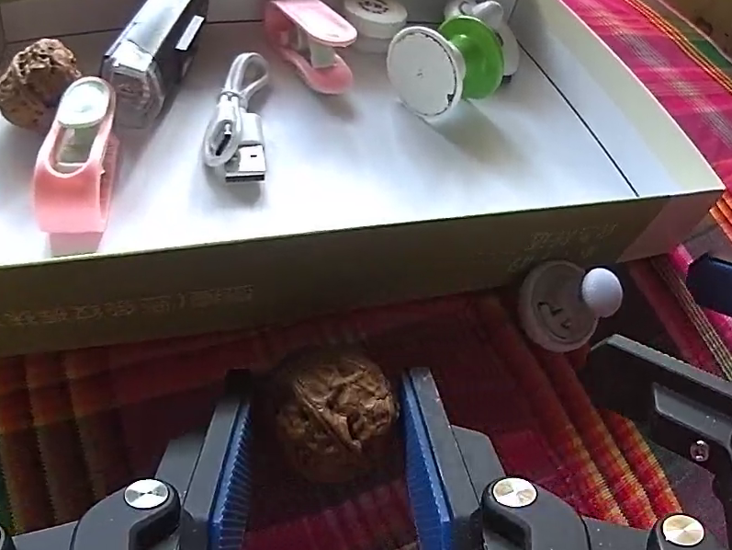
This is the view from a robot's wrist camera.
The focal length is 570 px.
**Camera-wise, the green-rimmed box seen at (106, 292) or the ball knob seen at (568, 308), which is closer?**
green-rimmed box

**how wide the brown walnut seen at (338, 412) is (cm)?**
2.5

